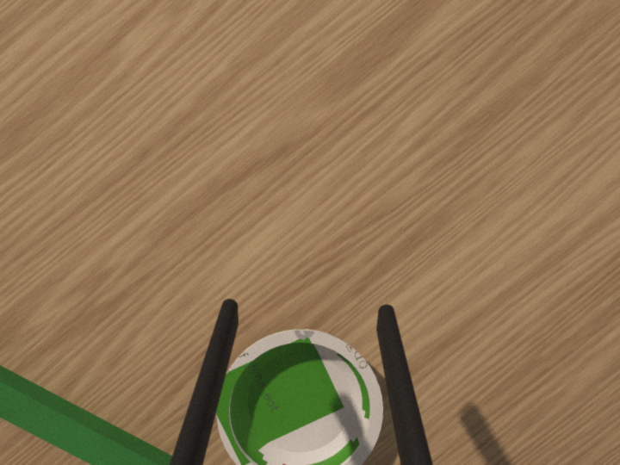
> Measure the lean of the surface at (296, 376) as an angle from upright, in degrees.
~90°.
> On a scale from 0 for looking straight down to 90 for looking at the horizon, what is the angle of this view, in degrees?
~5°.
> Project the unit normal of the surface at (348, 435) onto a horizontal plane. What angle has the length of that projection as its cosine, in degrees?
~52°.
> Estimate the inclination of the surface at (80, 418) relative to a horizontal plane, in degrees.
~89°.
